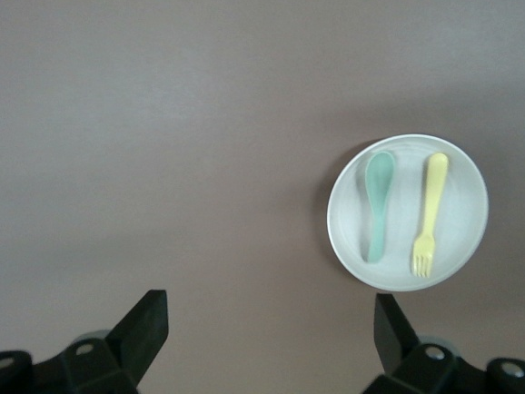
Moving forward 200 mm along where it's aimed, does the hand stay short of the plate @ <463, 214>? Reply YES or NO.

YES

how far is the spoon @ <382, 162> off the gripper centerline, left or right?

right: 117 mm

The gripper needs to line up with the fork @ <424, 244>; what side-to-side move does that take?

right: 179 mm

